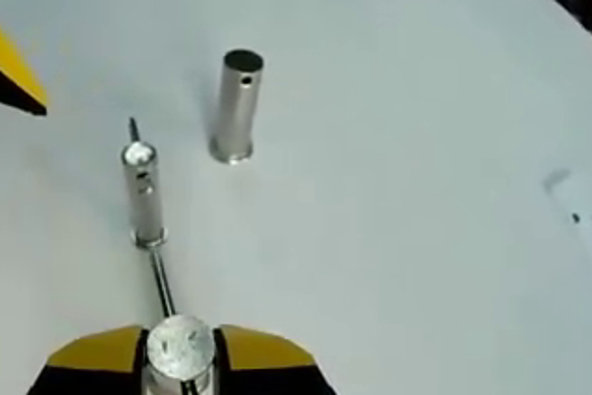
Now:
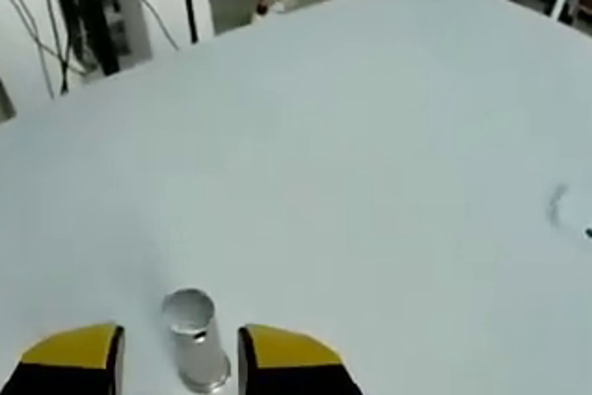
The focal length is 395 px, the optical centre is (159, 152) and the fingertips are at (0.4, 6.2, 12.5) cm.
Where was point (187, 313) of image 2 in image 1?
[240, 65]
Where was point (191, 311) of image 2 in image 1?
[241, 64]
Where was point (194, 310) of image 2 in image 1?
[244, 63]
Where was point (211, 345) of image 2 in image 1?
[248, 107]
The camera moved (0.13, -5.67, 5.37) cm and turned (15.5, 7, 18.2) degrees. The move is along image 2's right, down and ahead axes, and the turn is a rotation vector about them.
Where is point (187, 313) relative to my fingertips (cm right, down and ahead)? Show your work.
Match in image 1: (240, 65)
Lens distortion: too large to triangulate
Depth by eye ≈ 13.4 cm
Right of the camera ≈ 1.0 cm
Down from the camera ≈ 5.8 cm
From the fingertips = (right, down, depth) - fingertips = (1.0, 5.8, 13.4) - (0.4, 6.2, 12.5) = (0.6, -0.4, 0.9) cm
Between the fingers? maybe
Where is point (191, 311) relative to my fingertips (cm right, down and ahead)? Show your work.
Match in image 1: (241, 64)
Lens distortion: too large to triangulate
Depth by eye ≈ 13.4 cm
Right of the camera ≈ 1.1 cm
Down from the camera ≈ 5.7 cm
From the fingertips = (right, down, depth) - fingertips = (1.1, 5.7, 13.4) - (0.4, 6.2, 12.5) = (0.7, -0.5, 0.9) cm
Between the fingers? maybe
